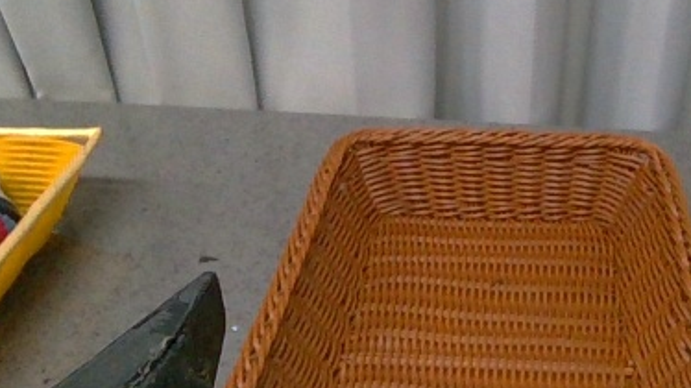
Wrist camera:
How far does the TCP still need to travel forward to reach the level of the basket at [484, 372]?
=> Around 219 mm
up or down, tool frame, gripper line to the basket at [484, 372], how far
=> Down 264 mm
